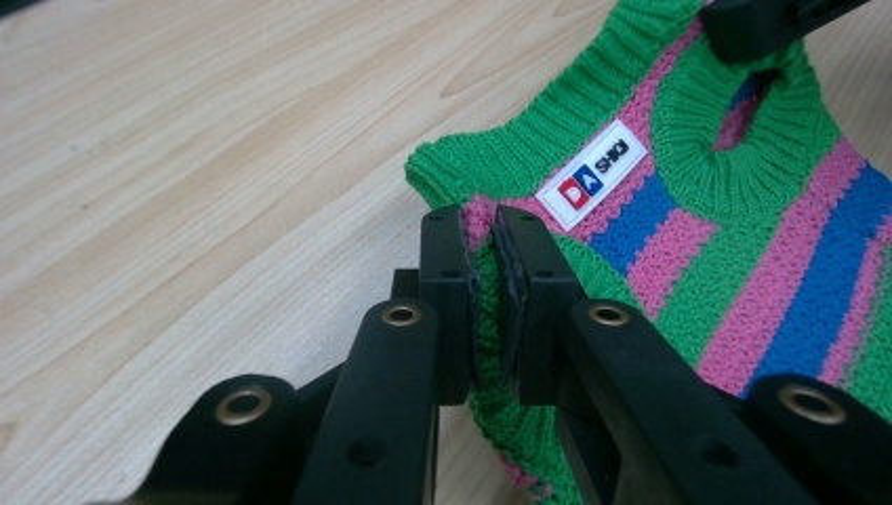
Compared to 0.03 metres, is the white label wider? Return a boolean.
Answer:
false
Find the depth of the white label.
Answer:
~0.130 metres
